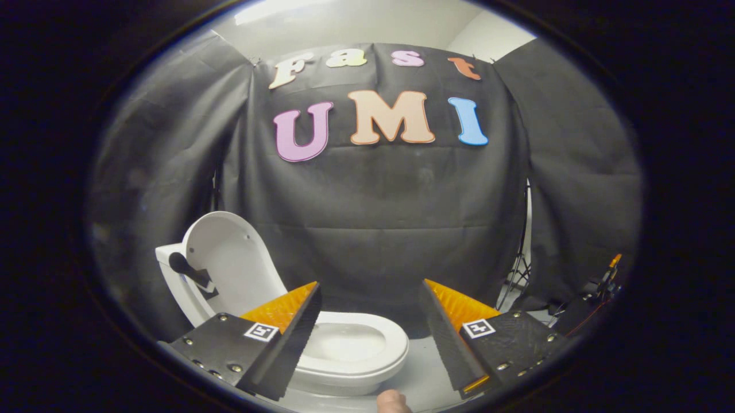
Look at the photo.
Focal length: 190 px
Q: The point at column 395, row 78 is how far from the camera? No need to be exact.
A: about 693 mm
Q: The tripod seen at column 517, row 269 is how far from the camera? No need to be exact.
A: about 823 mm
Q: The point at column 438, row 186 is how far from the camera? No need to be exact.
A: about 718 mm
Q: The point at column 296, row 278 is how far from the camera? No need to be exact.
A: about 801 mm
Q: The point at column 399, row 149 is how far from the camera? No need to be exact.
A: about 722 mm
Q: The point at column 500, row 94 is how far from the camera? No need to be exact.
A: about 672 mm
